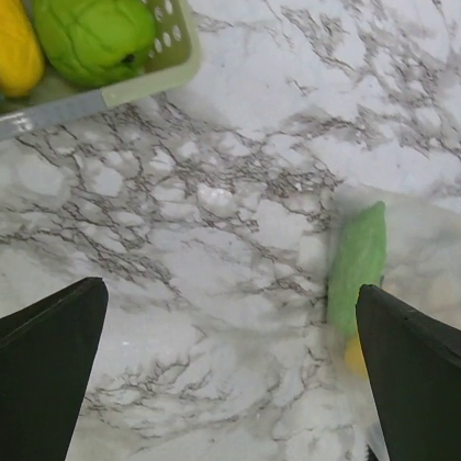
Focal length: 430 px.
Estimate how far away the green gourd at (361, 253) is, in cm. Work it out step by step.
True span ≈ 12.8 cm
Edge pixels: (339, 330), (376, 203)
Span in pixels = sqrt((376 - 339)^2 + (330 - 203)^2) = 132 px
Distance from the camera = focal length * true span / span in pixels = 430 * 12.8 / 132 = 41.7 cm
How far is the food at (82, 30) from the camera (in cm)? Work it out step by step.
True span ≈ 6.5 cm
Edge pixels: (36, 24), (153, 41)
Span in pixels = sqrt((153 - 36)^2 + (41 - 24)^2) = 118 px
Distance from the camera = focal length * true span / span in pixels = 430 * 6.5 / 118 = 23.7 cm
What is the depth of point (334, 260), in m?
0.43
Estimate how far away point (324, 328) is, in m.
0.44
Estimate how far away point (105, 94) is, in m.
0.23
